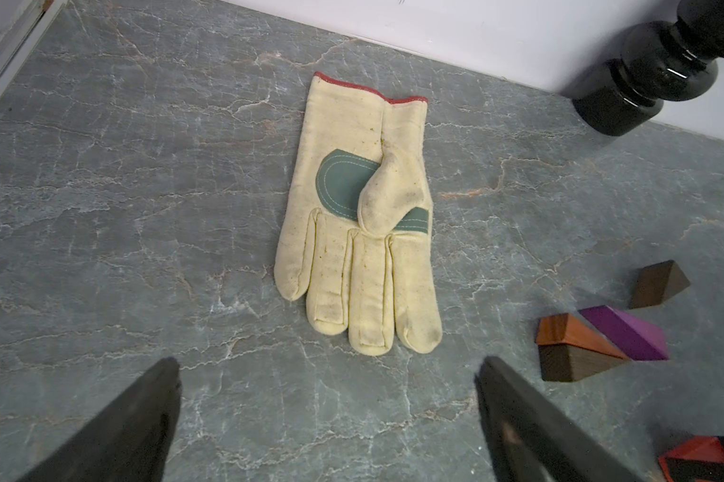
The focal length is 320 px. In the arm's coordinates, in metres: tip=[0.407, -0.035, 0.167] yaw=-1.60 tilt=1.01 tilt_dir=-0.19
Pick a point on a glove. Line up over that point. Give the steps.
Glove: at (352, 257)
Where the gripper would land: (270, 383)
Offset right in the picture ~ 0.060 m
Offset up in the picture ~ 0.086 m
Picture right, in the arm's axes = (cos(yaw), sin(yaw)) = (cos(-1.60), sin(-1.60)) = (-0.029, -1.000)
Picture up, in the arm's axes = (-sin(yaw), cos(yaw)) = (1.000, -0.029)
Move = offset right * picture right + offset up * picture up = 0.060 * (-0.029, -1.000) + 0.086 * (1.000, -0.029) = (0.084, -0.062) m
Target = tip + move = (0.407, -0.035) + (0.084, -0.062) = (0.491, -0.097) m
Distance to move = sqrt(0.084**2 + (-0.062)**2) = 0.104 m
Lined up before the move (within 0.02 m)? 0.104 >= 0.02, so no
